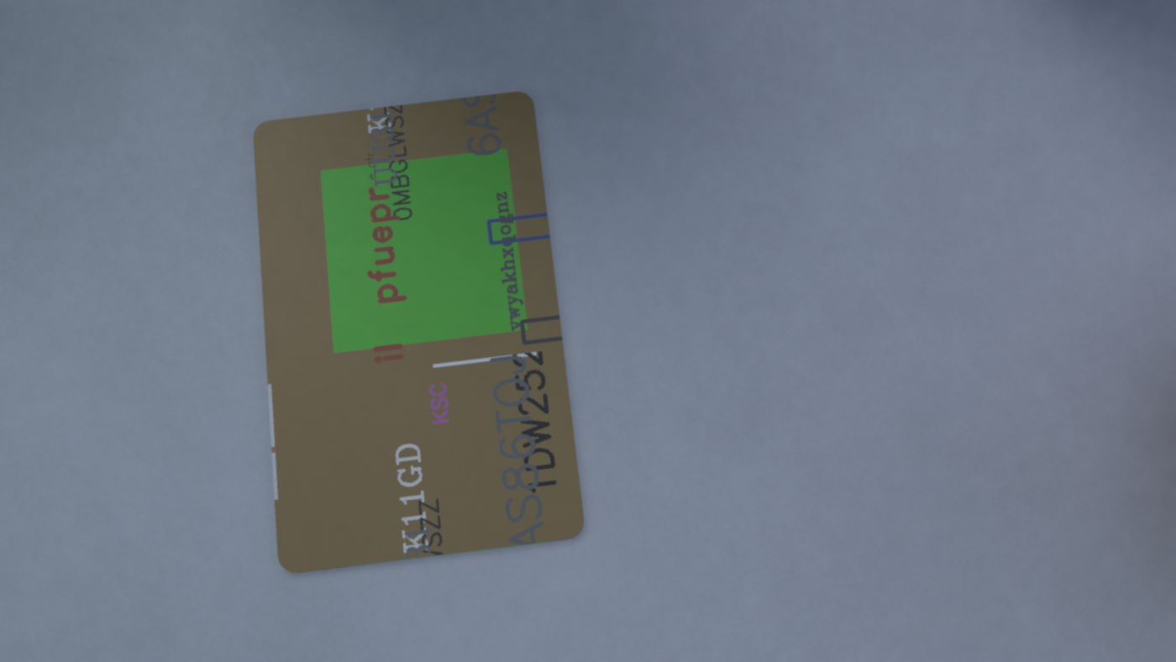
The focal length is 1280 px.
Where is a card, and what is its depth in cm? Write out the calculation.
Position in the image: (412, 334)
Edge pixels: (379, 108), (433, 555)
Apparent size = √((433 − 379)² + (555 − 108)²) = 450 px
True size ≈ 8.6 cm
Depth = focal length × true size ÷ apparent size = 1280 × 8.6 ÷ 450 = 24.5 cm
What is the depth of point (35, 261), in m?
0.239
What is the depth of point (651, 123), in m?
0.245
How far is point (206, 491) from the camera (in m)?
0.228
